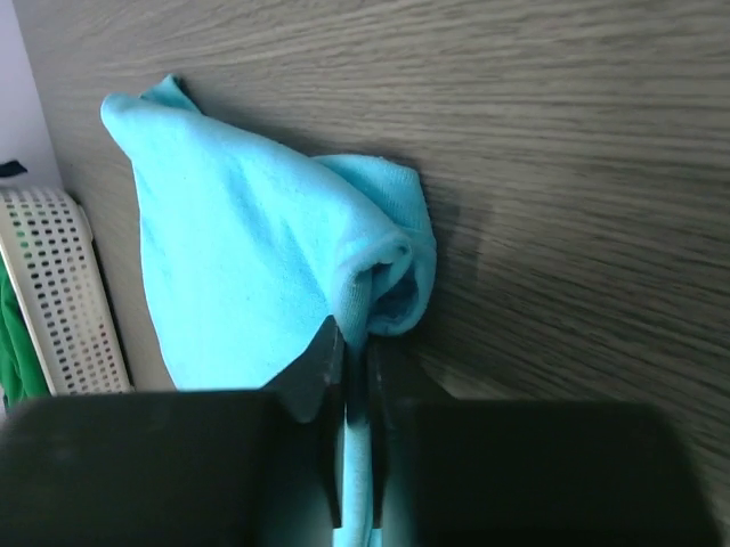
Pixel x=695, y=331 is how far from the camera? 3.2 inches
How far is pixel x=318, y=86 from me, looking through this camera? 5.6 inches
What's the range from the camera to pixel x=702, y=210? 3.0 inches
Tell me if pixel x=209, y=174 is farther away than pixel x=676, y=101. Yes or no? Yes
